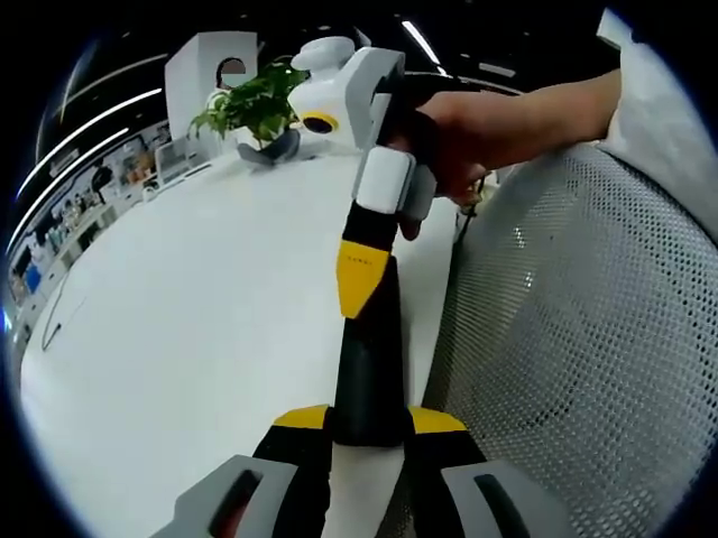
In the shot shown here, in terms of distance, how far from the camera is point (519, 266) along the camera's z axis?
5.66 inches

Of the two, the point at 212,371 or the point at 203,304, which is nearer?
the point at 212,371

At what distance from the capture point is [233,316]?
177mm

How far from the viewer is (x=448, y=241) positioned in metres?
0.242

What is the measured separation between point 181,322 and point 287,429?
0.569ft

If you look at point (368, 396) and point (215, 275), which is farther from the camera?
point (215, 275)

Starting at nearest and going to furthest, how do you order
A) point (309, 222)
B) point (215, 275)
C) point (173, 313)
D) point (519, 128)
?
point (519, 128), point (173, 313), point (215, 275), point (309, 222)

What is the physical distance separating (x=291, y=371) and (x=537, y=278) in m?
0.172

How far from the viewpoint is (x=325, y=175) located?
0.419m

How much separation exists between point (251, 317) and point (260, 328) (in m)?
0.016

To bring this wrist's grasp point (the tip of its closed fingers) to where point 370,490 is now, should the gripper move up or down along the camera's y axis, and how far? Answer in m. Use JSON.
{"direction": "down", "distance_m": 0.055}

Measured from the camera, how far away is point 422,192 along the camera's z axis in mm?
120

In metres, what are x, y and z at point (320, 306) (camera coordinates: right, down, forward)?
(-0.040, 0.016, 0.185)

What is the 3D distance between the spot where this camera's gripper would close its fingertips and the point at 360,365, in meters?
0.009

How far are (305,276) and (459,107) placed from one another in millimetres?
186

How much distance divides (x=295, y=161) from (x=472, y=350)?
0.574 metres

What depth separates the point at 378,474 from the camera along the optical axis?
0.096 metres

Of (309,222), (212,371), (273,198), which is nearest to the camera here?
(212,371)

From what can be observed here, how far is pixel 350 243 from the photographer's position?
4.75 inches

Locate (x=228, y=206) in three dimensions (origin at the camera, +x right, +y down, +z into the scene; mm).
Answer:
(-251, -140, 346)

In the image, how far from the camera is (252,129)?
48.4 centimetres

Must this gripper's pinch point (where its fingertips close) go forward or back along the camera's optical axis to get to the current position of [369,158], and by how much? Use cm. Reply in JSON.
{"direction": "back", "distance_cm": 2.3}

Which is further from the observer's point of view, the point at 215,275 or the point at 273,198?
the point at 273,198

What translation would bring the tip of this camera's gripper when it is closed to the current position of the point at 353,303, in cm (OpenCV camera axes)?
(-0.7, -4.1, 1.2)

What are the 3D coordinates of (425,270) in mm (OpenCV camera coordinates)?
(49, -14, 209)

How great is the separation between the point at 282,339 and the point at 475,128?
0.199 m

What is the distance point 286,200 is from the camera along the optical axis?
1.116ft
